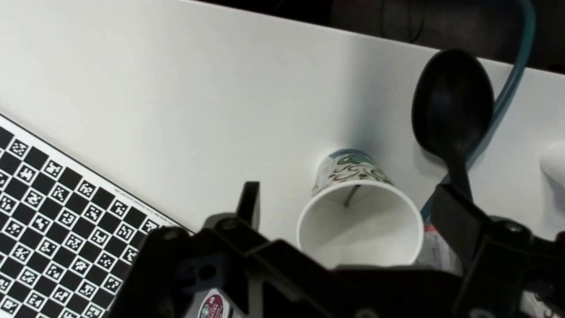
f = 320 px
<question>depth of pixel (x=117, y=208) relative to pixel (x=56, y=18), how much more
(A) 0.12 m (B) 0.05 m (C) 0.08 m (D) 0.04 m</question>
<answer>(B) 0.05 m</answer>
<question>Give the depth of the stirrer at (x=352, y=196) relative to the camera.
(A) 0.17 m (B) 0.33 m</question>
<answer>(B) 0.33 m</answer>
<question>Let me check the distance from pixel (x=56, y=18) to the stirrer at (x=352, y=196).
(A) 0.34 m (B) 0.20 m</question>
<answer>(A) 0.34 m</answer>
<question>Estimate the real-world distance between pixel (x=286, y=220) and the bottom cup at (x=359, y=223).
(A) 0.09 m (B) 0.12 m</question>
<answer>(A) 0.09 m</answer>
<question>Measure pixel (x=101, y=125) to pixel (x=479, y=151), straight line.
(A) 0.65 m (B) 0.23 m (C) 0.38 m</question>
<answer>(C) 0.38 m</answer>
<question>Estimate the camera's range to pixel (x=207, y=194).
(A) 0.12 m (B) 0.36 m (C) 0.07 m (D) 0.21 m</question>
<answer>(B) 0.36 m</answer>
<question>Is the bottom cup at (x=359, y=223) at less than 0.2 m from the camera?
(A) No (B) Yes</question>
<answer>(A) No</answer>
